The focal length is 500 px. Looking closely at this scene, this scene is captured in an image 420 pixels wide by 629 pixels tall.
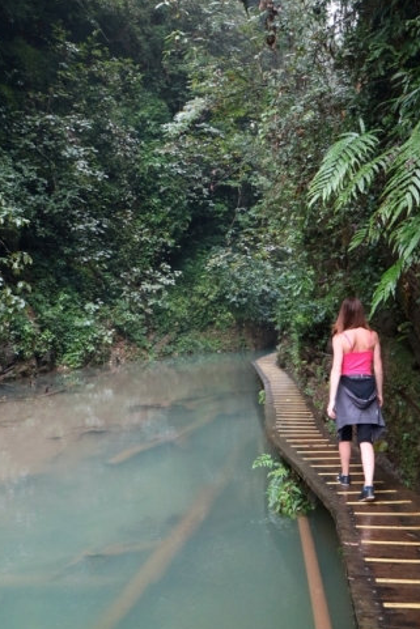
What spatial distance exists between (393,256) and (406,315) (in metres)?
0.57

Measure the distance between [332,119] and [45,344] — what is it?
34.2 ft

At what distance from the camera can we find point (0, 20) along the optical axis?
15283 mm

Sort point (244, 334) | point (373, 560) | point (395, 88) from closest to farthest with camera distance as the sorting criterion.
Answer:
1. point (373, 560)
2. point (395, 88)
3. point (244, 334)

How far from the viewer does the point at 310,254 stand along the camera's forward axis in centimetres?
711

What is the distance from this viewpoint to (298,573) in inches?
146

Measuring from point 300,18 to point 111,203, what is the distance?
41.8ft

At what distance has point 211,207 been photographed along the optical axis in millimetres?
22369

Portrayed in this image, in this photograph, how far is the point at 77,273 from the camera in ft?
54.9

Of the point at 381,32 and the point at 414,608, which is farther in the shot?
the point at 381,32

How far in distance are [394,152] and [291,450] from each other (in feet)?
10.9

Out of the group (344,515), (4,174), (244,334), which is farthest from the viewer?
(244,334)

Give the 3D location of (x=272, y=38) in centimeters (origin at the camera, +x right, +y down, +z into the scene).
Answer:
(64, -283, 530)

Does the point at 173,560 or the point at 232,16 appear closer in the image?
the point at 173,560

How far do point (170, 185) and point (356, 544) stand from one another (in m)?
18.2

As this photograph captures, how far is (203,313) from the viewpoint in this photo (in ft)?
71.5

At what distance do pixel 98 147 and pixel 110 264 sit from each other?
4091mm

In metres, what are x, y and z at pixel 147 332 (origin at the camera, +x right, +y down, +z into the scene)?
(-2.48, 0.73, 19.73)

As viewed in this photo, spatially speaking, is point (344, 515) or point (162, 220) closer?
point (344, 515)

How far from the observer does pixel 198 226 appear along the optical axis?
23361 millimetres

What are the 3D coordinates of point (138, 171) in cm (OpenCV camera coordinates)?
(-280, -551, 1971)

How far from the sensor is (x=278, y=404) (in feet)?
26.7

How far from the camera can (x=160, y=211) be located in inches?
795
